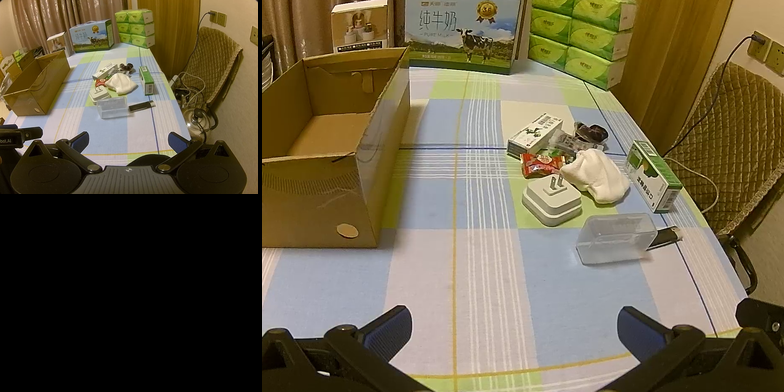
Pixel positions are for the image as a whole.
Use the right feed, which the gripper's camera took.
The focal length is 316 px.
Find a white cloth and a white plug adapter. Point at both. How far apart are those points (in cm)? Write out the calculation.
White cloth: at (598, 175), depth ~ 42.6 cm
White plug adapter: at (551, 203), depth ~ 38.4 cm
Offset in the image plane ~ 8.3 cm
Depth offset = 42.6 - 38.4 = 4.2 cm
Total distance = sqrt(offset in the image plane**2 + depth offset**2) = sqrt(8.3**2 + 4.2**2) = 9.3 cm
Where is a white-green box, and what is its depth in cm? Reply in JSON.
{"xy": [535, 133], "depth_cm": 49.2}
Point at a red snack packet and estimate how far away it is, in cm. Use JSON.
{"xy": [541, 163], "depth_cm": 45.4}
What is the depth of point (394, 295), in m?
0.301
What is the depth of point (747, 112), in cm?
68.9
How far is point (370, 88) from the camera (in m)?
0.492
